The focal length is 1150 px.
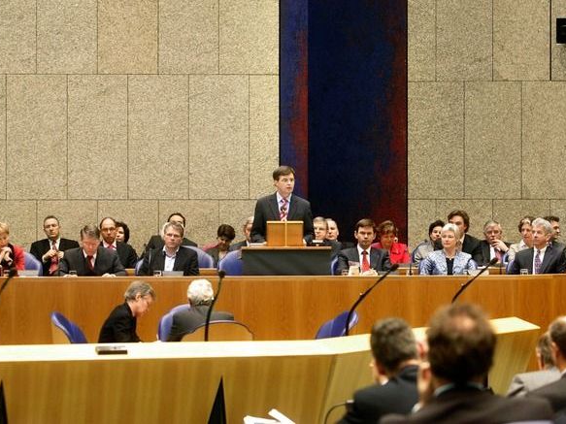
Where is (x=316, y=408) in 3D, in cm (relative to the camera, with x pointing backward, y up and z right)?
(-664, -113, 19)

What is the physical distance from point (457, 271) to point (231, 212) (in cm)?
481

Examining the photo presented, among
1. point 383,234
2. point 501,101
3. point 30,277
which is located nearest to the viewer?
point 30,277

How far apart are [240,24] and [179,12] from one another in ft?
2.64

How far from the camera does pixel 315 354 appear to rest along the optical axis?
6573mm

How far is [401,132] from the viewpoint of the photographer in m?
14.1

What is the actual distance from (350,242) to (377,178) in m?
0.85

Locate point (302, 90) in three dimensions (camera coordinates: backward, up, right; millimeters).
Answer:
(-14147, 1487, 238)

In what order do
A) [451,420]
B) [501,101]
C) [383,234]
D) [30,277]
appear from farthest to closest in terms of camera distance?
[501,101]
[383,234]
[30,277]
[451,420]

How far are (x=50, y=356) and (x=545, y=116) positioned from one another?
10215 millimetres

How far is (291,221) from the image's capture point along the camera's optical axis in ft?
34.0

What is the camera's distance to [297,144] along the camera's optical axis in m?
14.2

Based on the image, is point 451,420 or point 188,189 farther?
point 188,189

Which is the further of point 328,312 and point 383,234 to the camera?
point 383,234

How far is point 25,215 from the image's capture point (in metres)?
14.7

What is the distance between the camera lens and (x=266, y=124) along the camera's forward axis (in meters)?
15.0

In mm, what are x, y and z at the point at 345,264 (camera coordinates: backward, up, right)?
(-11378, -517, 612)

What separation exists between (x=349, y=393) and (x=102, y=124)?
883 centimetres

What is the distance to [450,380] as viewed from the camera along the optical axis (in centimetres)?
314

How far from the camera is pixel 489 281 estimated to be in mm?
10125

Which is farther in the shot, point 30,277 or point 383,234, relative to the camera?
point 383,234

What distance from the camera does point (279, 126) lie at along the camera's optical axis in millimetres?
14907

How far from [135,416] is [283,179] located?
15.2 feet
